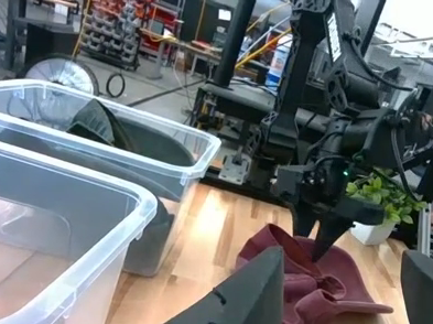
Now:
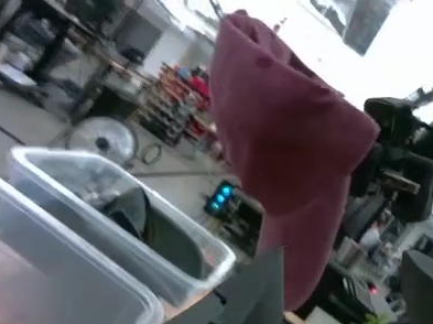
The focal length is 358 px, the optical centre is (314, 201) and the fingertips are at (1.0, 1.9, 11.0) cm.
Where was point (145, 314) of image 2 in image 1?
[137, 204]
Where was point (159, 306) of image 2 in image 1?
[150, 196]
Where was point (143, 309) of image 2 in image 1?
[134, 200]
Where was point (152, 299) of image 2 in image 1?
[141, 191]
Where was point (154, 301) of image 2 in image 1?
[144, 192]
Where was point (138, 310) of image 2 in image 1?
[128, 202]
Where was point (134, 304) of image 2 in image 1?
[126, 200]
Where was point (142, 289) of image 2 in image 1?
[127, 183]
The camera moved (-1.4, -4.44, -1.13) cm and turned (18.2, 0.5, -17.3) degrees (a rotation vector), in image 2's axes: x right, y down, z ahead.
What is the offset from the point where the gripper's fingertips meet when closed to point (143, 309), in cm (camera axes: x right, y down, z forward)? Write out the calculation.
In image 1: (134, 200)
Lens distortion: small
Without the rotation = (134, 200) rotated by (-18.2, -0.5, 17.3) degrees = (117, 259)
Parallax in y = 259 - 309 = -50 px
Pixels from centre = 259 - 201 = 58 px
Depth = (focal length * move down - pixels from centre * move ahead) / parallax = (358 * (-4.44) - 58 * (-1.13)) / (-50) = (-1589.52 - (-65.54)) / (-50) = -1523.98 / (-50) = 30.5 cm
Right of the camera: about -14.7 cm
Down from the camera: about 9.2 cm
From the fingertips = (right, down, depth) - fingertips = (-14.7, 9.2, 30.5) - (1.0, 1.9, 11.0) = (-15.7, 7.3, 19.5) cm
Between the fingers? no
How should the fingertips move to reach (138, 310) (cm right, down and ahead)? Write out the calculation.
In image 1: (128, 202)
Lens distortion: small
Without the rotation = (128, 202) rotated by (-18.2, -0.5, 17.3) degrees = (110, 259)
Parallax in y = 259 - 310 = -51 px
Pixels from centre = 259 - 201 = 58 px
Depth = (focal length * move down - pixels from centre * move ahead) / parallax = (358 * (-4.44) - 58 * (-1.13)) / (-51) = (-1589.52 - (-65.54)) / (-51) = -1523.98 / (-51) = 29.9 cm
Right of the camera: about -14.8 cm
Down from the camera: about 9.1 cm
From the fingertips = (right, down, depth) - fingertips = (-14.8, 9.1, 29.9) - (1.0, 1.9, 11.0) = (-15.8, 7.2, 18.9) cm
Between the fingers? no
